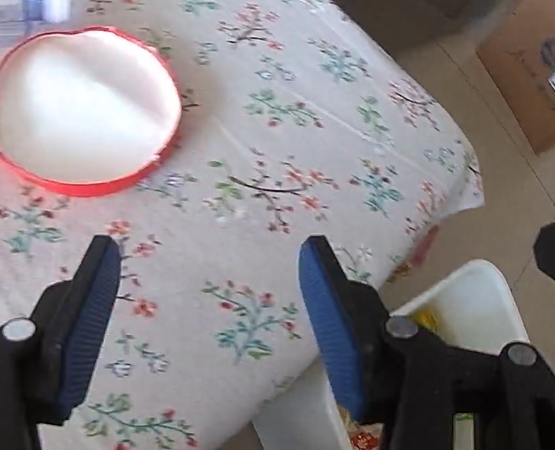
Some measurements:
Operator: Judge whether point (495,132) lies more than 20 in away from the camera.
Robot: yes
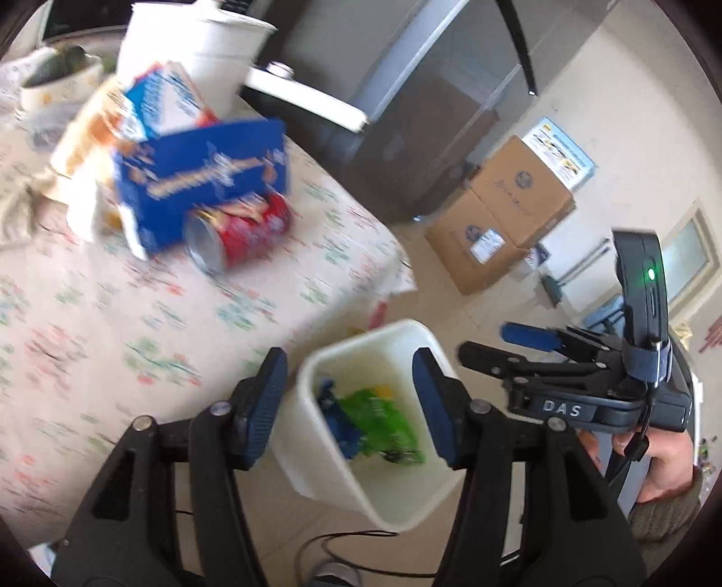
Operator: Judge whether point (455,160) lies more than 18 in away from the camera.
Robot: yes
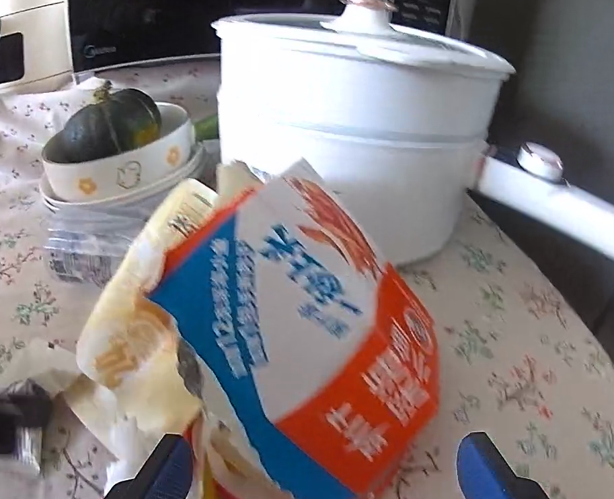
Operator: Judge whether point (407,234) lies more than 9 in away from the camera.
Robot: yes
